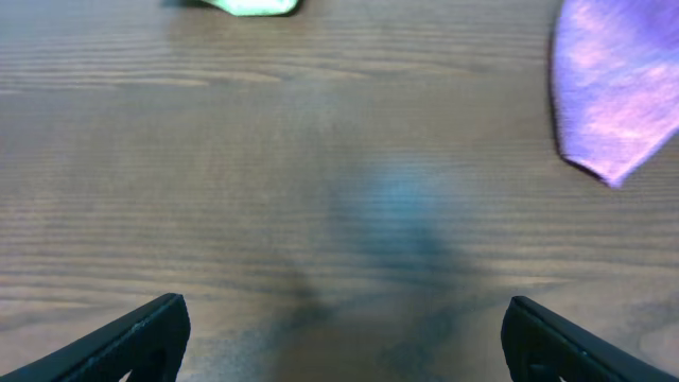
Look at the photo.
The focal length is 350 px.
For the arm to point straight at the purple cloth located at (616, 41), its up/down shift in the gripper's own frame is 2.3 inches up.
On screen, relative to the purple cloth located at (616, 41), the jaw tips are lower.
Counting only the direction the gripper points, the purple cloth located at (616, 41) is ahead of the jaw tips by 10.2 inches.
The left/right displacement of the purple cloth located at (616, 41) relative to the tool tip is 9.6 inches right.
